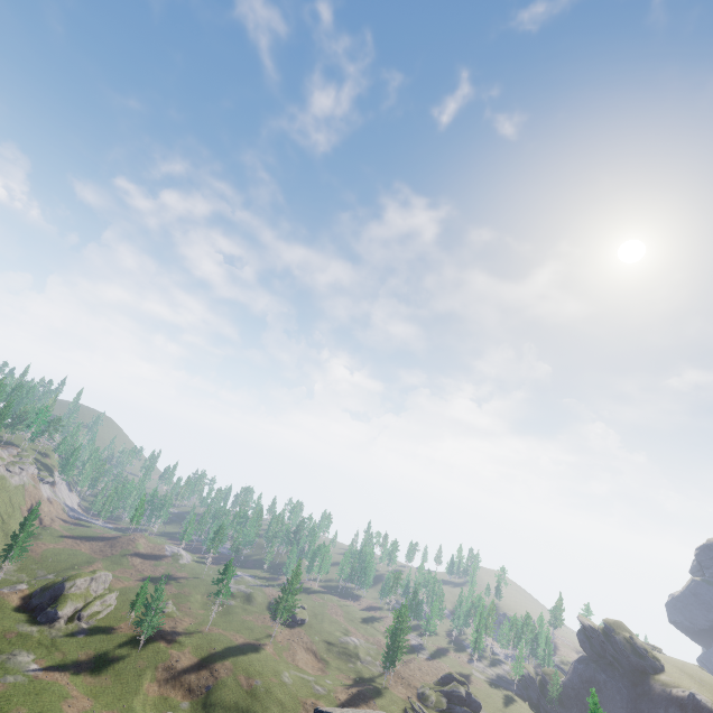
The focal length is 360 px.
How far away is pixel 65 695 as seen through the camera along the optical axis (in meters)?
44.0

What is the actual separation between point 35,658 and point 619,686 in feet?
337

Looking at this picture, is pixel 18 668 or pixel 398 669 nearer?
pixel 18 668

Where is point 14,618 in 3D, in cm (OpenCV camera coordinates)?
(-5141, 3925, 5374)

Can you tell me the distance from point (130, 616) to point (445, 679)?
62614 mm

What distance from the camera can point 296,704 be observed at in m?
55.7

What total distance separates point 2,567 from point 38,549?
869 centimetres

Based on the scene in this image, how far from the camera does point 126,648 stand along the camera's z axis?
5563cm

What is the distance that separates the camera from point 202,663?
59.1 metres

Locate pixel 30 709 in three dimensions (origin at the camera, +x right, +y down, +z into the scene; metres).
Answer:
(-36.46, 39.44, 40.05)

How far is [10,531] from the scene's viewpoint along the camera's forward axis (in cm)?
7465

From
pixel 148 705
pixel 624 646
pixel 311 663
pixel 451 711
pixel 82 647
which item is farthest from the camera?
pixel 624 646

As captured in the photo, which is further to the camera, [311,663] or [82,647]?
[311,663]

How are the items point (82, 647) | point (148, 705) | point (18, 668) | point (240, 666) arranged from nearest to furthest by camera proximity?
point (18, 668) → point (148, 705) → point (82, 647) → point (240, 666)

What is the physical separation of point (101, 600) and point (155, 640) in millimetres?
13095

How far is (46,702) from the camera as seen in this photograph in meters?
41.8

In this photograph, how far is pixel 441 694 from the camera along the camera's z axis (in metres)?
68.6

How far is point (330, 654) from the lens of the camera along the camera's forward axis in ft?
254

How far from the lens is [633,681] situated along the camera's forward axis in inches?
2868

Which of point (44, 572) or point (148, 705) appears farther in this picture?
point (44, 572)

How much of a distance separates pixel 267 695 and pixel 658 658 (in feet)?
264

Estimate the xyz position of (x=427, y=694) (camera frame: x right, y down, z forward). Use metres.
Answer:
(13.45, 63.85, 67.66)

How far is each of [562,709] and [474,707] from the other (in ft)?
79.3
